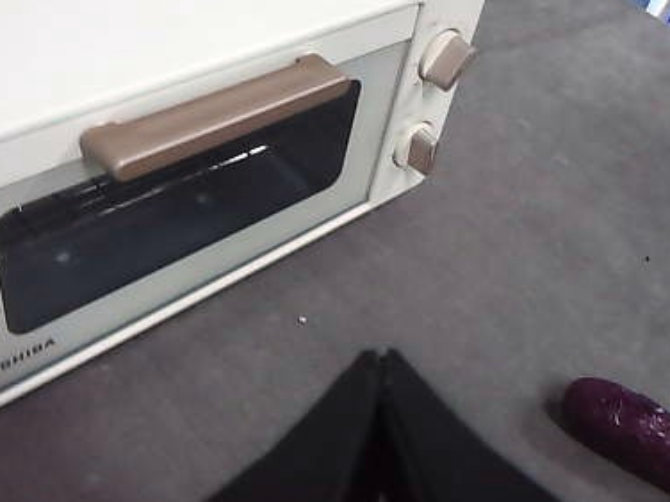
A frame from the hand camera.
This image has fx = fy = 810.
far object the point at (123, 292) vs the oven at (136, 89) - the point at (123, 292)
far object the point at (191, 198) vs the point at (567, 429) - the point at (567, 429)
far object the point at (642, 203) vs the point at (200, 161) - the point at (642, 203)
